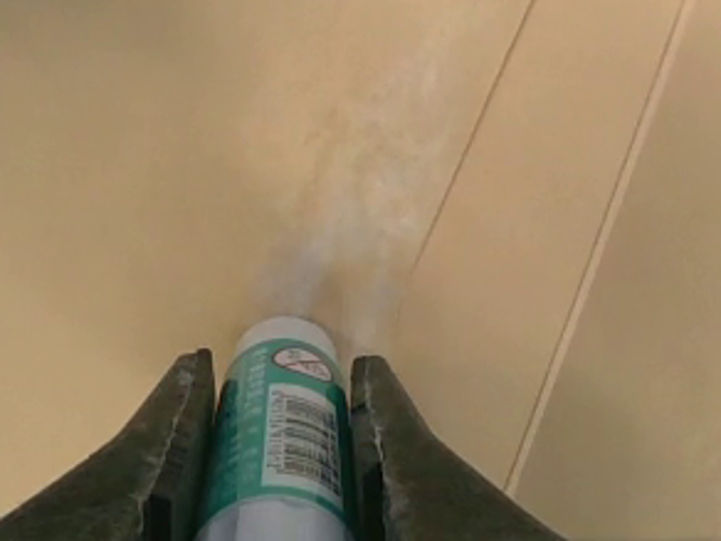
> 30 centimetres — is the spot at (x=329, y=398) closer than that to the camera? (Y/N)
Y
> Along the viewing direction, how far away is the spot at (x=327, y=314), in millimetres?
Close to 162 millimetres.
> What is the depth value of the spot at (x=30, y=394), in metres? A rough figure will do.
I'd say 0.17 metres.
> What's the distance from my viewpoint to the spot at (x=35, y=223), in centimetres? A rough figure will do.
Estimated at 16 centimetres.
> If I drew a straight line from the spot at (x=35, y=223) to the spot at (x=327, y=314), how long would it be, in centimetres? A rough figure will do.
About 5 centimetres apart.
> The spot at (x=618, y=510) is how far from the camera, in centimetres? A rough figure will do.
Somewhere near 17 centimetres.
